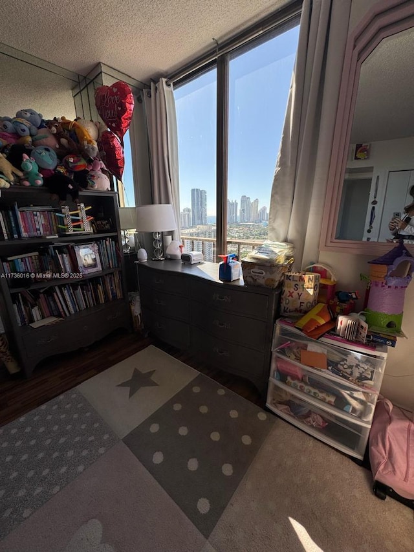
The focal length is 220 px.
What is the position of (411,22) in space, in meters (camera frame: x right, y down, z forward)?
(0.95, -1.18, 1.03)

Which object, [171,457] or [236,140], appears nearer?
[171,457]

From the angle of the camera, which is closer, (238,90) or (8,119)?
(8,119)

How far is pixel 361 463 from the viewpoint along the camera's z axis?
1.15 meters

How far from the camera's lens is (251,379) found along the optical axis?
153 cm

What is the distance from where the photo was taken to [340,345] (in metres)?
1.14

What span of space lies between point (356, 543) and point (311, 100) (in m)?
2.15

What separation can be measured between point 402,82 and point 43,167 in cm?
219

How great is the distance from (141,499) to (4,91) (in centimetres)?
297

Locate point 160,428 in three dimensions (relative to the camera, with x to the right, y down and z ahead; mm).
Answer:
(-284, 921, 1336)

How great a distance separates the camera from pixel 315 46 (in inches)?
50.1

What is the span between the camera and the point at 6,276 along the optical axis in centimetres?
160

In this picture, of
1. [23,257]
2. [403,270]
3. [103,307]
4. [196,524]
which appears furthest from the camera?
[103,307]

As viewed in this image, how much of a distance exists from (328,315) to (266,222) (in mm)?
954

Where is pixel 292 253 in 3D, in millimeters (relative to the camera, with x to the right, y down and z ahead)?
(582, -154, 1496)

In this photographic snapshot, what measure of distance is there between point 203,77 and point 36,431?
3029mm

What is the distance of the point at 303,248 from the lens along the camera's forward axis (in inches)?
60.6

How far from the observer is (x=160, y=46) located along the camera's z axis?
178cm

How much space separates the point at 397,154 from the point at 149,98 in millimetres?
2283

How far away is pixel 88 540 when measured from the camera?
0.88 meters

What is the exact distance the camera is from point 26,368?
5.62 feet

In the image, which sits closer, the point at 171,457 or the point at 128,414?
the point at 171,457

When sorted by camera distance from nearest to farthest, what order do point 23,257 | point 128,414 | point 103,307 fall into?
point 128,414 < point 23,257 < point 103,307
